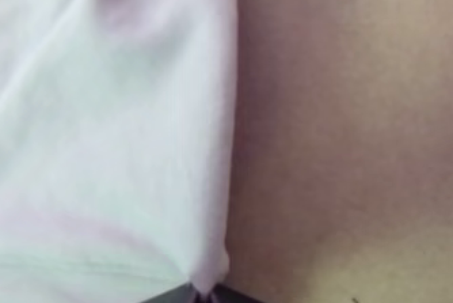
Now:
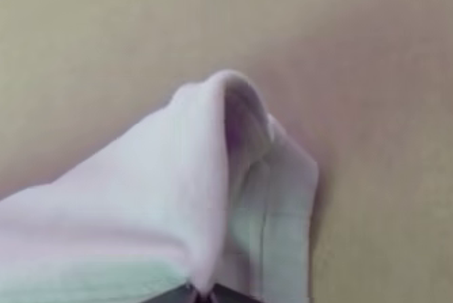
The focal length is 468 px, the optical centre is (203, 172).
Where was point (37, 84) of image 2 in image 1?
out of view
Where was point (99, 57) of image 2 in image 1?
out of view
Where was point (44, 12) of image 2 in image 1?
out of view
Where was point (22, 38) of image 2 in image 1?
out of view
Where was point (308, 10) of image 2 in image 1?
out of view
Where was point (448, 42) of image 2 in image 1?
out of view
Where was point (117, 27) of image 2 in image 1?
out of view
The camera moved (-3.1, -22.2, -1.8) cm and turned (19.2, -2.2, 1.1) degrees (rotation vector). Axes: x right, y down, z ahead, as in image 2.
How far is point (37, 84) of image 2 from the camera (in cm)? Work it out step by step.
Match in image 1: out of view, so can't triangulate
Depth by eye: about 25.1 cm
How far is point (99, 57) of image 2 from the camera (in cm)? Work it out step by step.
Match in image 1: out of view, so can't triangulate
Depth by eye: about 24.2 cm
